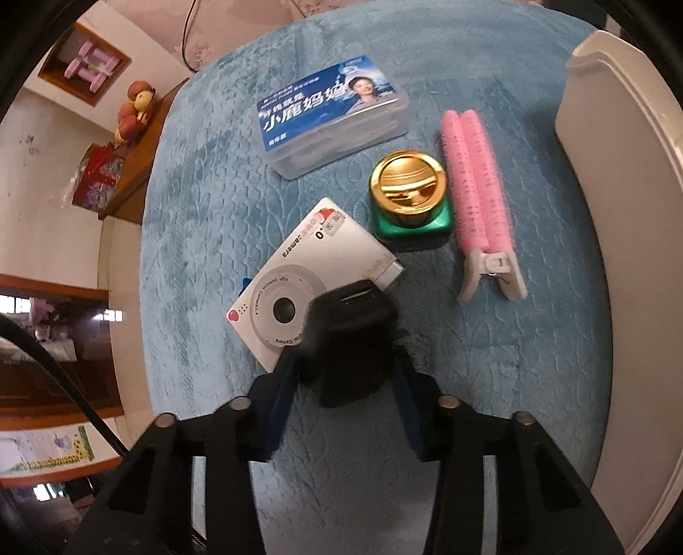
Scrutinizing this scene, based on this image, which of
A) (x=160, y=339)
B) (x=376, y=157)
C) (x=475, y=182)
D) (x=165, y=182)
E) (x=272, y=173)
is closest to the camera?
(x=475, y=182)

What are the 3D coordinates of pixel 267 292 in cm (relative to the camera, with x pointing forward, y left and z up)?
(13.0, 3.7, -0.3)

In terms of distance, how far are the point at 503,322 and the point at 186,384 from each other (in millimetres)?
219

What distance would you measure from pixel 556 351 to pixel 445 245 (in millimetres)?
86

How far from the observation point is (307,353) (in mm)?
103

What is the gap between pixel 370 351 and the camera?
9.9 centimetres

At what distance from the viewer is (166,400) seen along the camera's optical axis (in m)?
0.18

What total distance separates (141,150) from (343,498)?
0.99 metres

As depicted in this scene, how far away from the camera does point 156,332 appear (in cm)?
18.7

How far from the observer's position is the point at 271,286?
0.13 m

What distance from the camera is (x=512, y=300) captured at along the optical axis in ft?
0.37

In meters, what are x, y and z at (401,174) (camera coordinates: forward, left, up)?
(0.095, -0.024, 0.044)

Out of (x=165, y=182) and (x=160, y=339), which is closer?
(x=160, y=339)

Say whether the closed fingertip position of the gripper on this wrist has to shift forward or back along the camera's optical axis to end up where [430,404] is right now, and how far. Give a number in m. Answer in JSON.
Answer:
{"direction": "back", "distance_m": 0.054}

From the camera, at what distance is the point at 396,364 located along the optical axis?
104mm

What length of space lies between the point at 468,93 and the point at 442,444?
19.7cm

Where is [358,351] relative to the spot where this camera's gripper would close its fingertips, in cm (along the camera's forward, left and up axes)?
(-3.4, -0.7, 1.0)

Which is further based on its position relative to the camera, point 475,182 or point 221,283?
point 221,283

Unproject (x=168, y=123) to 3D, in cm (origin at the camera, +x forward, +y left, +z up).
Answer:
(22.7, 21.6, 20.3)

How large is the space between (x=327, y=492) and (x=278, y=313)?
120 mm

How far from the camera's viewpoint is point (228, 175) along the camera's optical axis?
176 millimetres

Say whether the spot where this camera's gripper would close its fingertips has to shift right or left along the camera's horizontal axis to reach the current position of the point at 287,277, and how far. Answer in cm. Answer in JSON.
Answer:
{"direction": "left", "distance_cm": 2.6}

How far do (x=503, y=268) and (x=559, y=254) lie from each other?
0.05 meters

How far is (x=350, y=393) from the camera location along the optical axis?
111mm

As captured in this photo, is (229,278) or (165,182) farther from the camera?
(165,182)

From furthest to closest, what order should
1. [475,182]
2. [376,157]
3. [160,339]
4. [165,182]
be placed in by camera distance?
1. [165,182]
2. [160,339]
3. [376,157]
4. [475,182]

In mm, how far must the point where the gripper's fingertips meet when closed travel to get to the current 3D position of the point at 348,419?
39
